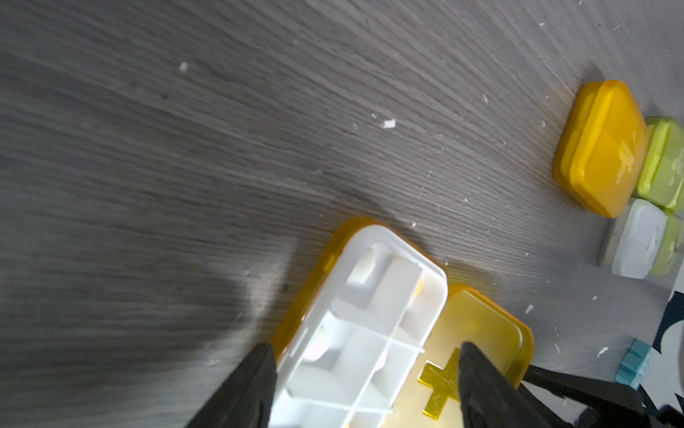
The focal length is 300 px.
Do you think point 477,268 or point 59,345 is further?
point 477,268

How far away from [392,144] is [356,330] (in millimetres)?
72

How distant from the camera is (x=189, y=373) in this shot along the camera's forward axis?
0.10 metres

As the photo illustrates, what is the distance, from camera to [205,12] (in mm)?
79

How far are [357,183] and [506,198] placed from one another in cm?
10.8

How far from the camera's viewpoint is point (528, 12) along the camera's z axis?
14.2cm

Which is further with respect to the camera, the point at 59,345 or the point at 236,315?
the point at 236,315

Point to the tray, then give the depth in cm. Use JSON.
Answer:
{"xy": [358, 342], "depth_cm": 11.9}

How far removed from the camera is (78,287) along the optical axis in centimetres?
8.2

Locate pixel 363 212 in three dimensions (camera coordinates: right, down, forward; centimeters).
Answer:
(0.9, -0.1, 12.2)

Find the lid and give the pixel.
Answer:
(477, 333)

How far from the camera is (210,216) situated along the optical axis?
3.68 inches

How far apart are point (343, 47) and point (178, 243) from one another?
0.08 m

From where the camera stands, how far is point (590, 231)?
25.0 cm

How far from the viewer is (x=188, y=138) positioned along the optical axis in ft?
0.28

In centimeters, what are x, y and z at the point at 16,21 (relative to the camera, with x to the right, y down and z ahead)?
(-6.9, -3.8, 6.4)

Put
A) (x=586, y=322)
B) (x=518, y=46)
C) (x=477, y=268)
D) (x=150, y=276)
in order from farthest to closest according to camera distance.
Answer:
(x=586, y=322) > (x=477, y=268) > (x=518, y=46) > (x=150, y=276)

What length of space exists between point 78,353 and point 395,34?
0.14m

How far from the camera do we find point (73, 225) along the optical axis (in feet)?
0.26
